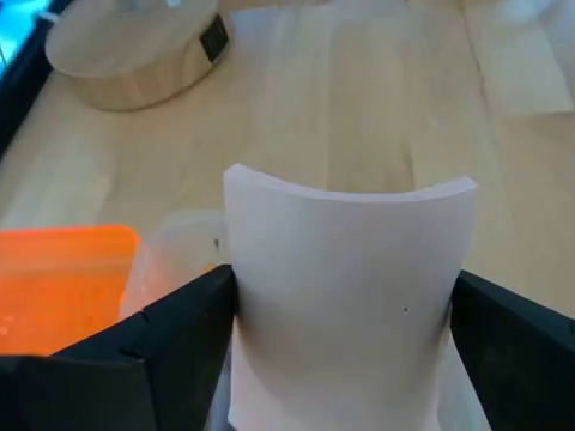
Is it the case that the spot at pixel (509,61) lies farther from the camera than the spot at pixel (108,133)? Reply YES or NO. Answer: NO
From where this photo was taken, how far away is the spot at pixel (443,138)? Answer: 21.8 cm, roughly.
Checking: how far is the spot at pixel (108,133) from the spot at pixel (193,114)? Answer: About 6.4 cm.
